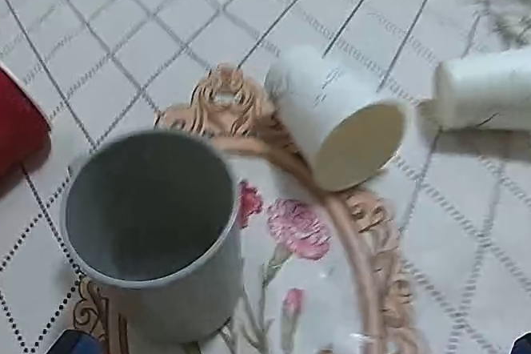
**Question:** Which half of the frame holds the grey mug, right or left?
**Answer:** left

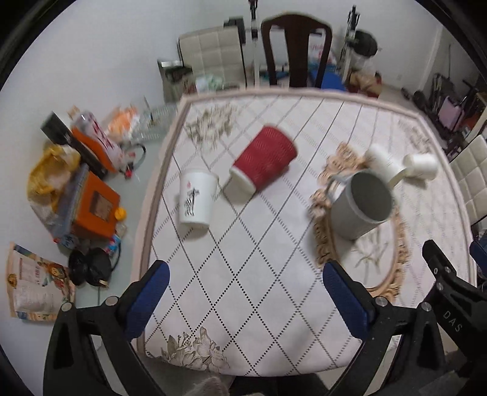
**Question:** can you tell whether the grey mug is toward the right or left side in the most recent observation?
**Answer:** right

